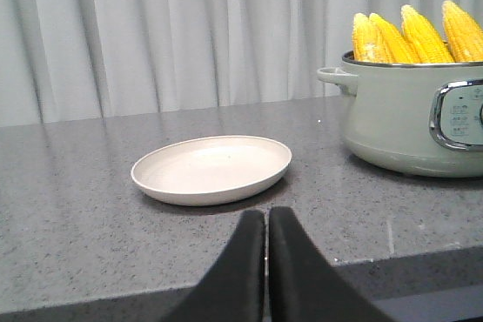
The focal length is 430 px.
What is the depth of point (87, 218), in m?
0.477
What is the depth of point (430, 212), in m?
0.428
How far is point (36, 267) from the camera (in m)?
0.390
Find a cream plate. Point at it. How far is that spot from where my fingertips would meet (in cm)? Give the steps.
Where the fingertips would meet: pixel (262, 237), depth ~ 12.0 cm
Cream plate: pixel (211, 167), depth ~ 57.0 cm
Ahead = object depth - fingertip depth = 57.0 - 12.0 = 45.0 cm
Right of the fingertips ~ -6.6 cm
Down from the fingertips ~ 2.0 cm
Total distance = sqrt(ahead**2 + right**2 + down**2) = sqrt(45.0**2 + (-6.6)**2 + 2.0**2) = 45.5 cm
